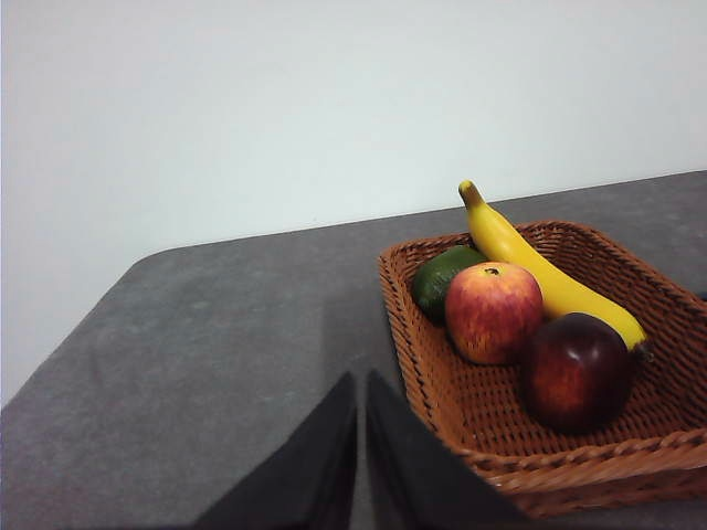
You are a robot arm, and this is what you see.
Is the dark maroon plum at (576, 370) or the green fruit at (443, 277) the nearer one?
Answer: the dark maroon plum
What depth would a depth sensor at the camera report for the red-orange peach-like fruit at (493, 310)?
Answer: 33.8 cm
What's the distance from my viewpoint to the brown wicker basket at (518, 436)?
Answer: 30.3 cm
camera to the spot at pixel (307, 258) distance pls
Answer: 64.7 cm
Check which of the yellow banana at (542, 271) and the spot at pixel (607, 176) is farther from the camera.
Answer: the spot at pixel (607, 176)
